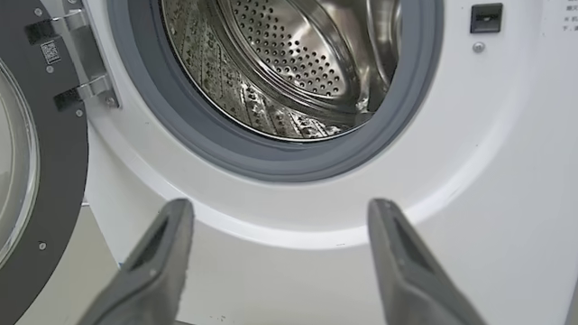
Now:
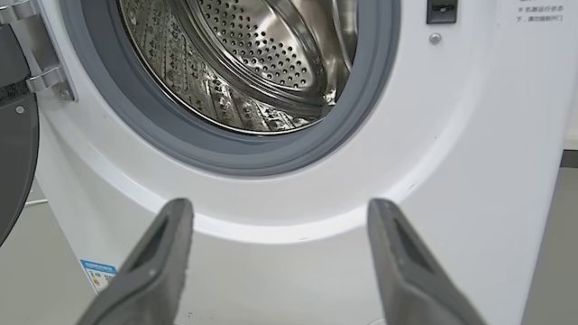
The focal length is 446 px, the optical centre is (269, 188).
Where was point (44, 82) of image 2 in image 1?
[91, 90]
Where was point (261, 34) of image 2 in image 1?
[294, 43]
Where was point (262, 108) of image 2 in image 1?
[295, 116]
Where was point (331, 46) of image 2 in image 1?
[365, 54]
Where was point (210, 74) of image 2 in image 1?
[244, 82]
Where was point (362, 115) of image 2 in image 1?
[403, 123]
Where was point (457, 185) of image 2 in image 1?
[498, 193]
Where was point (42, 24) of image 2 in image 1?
[91, 35]
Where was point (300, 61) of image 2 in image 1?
[333, 70]
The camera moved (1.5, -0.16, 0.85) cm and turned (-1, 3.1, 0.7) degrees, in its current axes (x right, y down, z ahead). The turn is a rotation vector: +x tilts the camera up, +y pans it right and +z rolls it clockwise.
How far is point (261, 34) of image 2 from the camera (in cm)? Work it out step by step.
Match in image 1: (294, 43)
Lens distortion: small
Corrected for the turn = (294, 43) rotated by (1, -3.1, -0.7) degrees = (268, 34)
Parallax in x = 268 - 261 = 7 px, too small to triangulate
Depth ≈ 79.3 cm
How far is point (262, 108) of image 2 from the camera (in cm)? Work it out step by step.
Match in image 1: (295, 116)
Lens distortion: small
Corrected for the turn = (295, 116) rotated by (1, -3.1, -0.7) degrees = (270, 108)
Parallax in x = 270 - 262 = 8 px, too small to triangulate
Depth ≈ 78.8 cm
